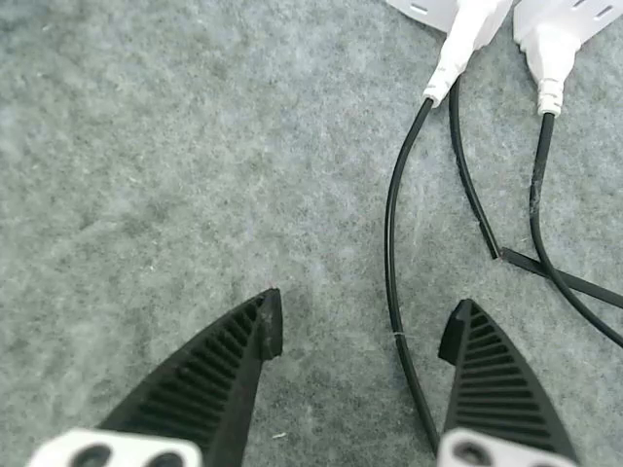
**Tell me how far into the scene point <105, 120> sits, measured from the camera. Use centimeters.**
14.1 cm

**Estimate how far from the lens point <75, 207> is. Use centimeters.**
13.3 cm

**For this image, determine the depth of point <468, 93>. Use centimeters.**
18.4 cm

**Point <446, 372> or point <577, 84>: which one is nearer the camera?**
Point <446, 372>

